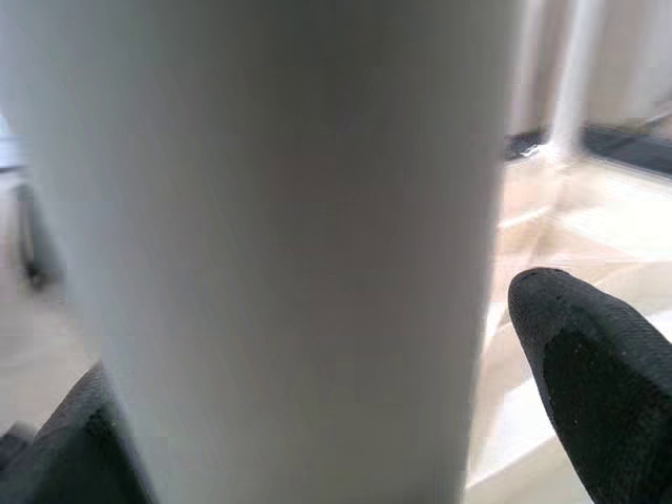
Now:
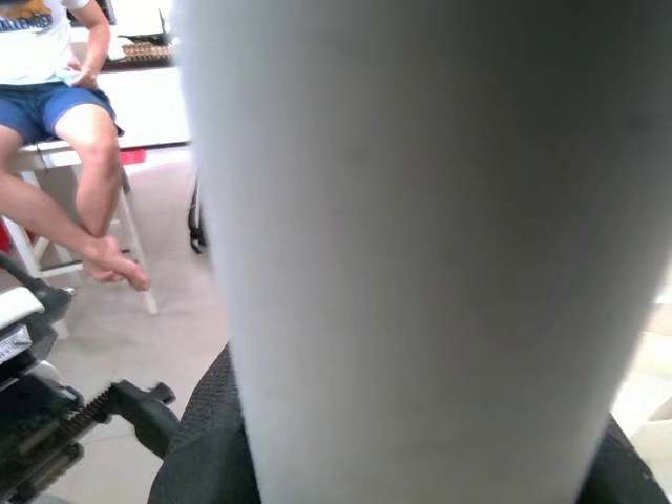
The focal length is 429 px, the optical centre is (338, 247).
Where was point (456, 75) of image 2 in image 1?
out of view
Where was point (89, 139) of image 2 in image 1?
out of view
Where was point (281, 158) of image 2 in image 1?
out of view
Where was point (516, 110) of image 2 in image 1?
out of view
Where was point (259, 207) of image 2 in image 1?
out of view
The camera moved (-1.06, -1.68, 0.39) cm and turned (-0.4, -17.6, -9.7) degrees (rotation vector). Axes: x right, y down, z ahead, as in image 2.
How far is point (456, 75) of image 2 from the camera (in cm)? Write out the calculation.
Match in image 1: out of view, so can't triangulate
Estimated depth ≈ 4.0 cm
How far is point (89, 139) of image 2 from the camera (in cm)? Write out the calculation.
Match in image 1: out of view, so can't triangulate
Estimated depth ≈ 110.0 cm
